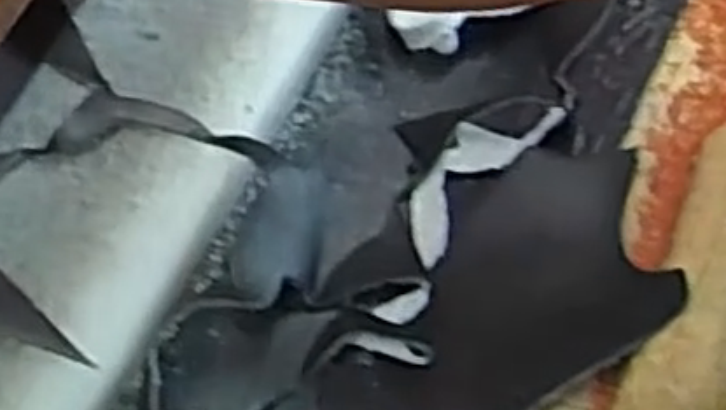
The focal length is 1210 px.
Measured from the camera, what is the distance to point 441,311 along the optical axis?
0.507 metres

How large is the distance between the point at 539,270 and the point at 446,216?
52 millimetres

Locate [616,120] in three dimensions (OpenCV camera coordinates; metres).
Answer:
(0.112, -0.037, 0.543)

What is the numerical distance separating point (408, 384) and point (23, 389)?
0.499 ft

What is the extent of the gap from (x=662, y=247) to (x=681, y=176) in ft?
0.126

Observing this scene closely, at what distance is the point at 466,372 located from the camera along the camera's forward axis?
48.2 centimetres

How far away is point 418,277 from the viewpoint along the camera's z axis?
51.9 cm

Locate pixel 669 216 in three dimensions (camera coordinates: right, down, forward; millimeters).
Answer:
(133, 5, 533)

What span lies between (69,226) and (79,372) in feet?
0.210

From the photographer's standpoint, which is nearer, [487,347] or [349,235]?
[487,347]

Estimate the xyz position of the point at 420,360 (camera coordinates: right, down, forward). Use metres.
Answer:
(0.023, 0.063, 0.492)

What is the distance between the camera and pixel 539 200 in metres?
0.527

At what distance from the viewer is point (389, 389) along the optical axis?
0.490m

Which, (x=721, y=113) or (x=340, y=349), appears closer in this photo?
(x=340, y=349)

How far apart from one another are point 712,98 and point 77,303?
0.974ft

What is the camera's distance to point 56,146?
1.681 ft

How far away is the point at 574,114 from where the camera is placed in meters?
0.556

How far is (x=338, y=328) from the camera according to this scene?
1.670 feet

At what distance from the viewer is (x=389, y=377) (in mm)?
493

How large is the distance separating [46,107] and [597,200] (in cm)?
24.0
